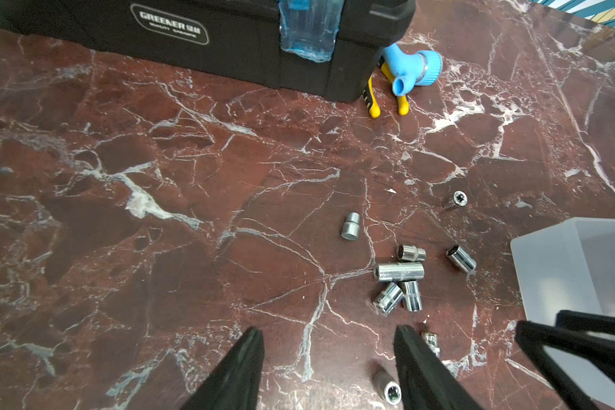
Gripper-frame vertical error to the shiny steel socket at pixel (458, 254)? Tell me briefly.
It's 0.065 metres down in the gripper's frame.
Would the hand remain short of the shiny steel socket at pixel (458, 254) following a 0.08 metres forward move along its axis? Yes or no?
Yes.
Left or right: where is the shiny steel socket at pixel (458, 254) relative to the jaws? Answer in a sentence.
For alignment with the shiny steel socket at pixel (458, 254), the direction of travel is right.
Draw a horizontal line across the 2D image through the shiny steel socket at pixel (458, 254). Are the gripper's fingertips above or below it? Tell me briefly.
The gripper's fingertips appear below the shiny steel socket at pixel (458, 254) in the 2D image.
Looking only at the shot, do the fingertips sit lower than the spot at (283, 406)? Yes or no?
No.
